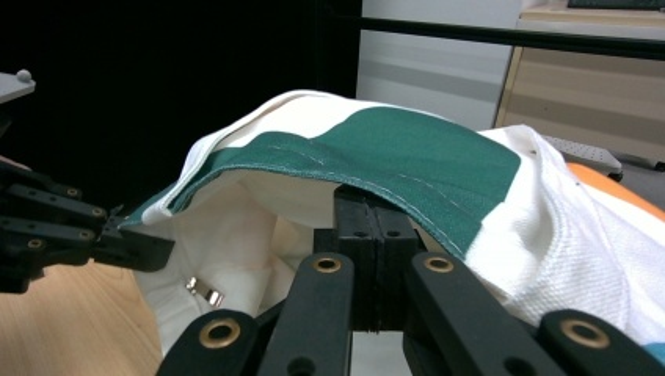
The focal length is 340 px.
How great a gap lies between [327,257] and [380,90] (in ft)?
5.601

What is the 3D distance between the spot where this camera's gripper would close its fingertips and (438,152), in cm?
6.7

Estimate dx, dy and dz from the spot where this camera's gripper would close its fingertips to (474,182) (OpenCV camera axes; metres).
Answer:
(0.046, -0.009, 0.018)

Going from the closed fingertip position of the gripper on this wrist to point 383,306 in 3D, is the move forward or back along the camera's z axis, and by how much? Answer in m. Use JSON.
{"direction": "back", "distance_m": 0.034}

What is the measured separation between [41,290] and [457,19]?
148.0cm

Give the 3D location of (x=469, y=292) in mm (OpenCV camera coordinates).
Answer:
(25, 19, 61)

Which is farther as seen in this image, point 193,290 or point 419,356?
point 193,290

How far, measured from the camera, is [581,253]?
0.284ft

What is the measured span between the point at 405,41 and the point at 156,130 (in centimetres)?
110.1

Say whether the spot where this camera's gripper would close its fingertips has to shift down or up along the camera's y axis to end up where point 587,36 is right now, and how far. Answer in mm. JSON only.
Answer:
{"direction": "up", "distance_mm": 394}

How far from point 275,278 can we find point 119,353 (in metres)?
0.135

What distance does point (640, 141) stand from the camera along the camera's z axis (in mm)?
1144

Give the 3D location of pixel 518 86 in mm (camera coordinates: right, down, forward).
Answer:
(723, -391, 1315)

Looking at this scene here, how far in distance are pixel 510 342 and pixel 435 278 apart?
0.73 inches

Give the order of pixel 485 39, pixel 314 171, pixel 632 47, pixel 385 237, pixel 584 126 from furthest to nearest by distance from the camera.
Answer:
pixel 584 126, pixel 485 39, pixel 632 47, pixel 314 171, pixel 385 237

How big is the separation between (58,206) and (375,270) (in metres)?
0.211

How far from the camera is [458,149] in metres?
0.161

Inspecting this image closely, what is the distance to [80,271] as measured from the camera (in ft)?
1.095

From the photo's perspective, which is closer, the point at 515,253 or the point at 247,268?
the point at 515,253

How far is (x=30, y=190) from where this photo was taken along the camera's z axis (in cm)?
19.9

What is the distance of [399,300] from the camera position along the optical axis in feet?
0.260

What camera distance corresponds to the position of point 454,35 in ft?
3.461

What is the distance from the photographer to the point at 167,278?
0.223 m

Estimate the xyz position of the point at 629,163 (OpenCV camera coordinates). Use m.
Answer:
(1.496, -0.120, 1.700)

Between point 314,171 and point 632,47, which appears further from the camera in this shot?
point 632,47

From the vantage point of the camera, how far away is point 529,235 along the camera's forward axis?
9.6 cm

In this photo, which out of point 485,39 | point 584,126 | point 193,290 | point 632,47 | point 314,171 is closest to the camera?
point 314,171
